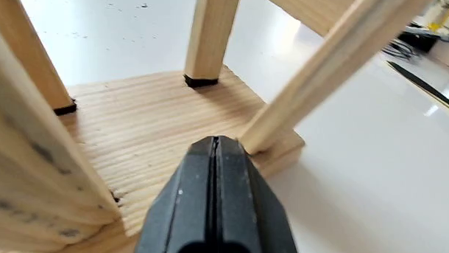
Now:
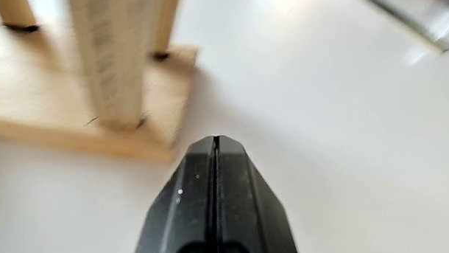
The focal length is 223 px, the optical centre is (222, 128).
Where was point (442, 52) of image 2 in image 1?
out of view
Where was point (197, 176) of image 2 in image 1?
on the gripper
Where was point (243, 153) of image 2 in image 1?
on the gripper
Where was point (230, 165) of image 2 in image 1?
on the gripper
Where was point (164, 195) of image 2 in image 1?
on the gripper
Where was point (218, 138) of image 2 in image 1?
on the gripper
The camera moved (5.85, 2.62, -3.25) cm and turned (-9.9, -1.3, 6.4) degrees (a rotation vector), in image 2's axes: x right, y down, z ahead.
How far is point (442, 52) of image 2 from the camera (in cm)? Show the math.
Match in image 1: out of view, so can't triangulate
Depth by eye: about 42.8 cm
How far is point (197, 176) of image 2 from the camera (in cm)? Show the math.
Match in image 1: it moves with the camera, so can't triangulate
Depth by eye: about 6.8 cm
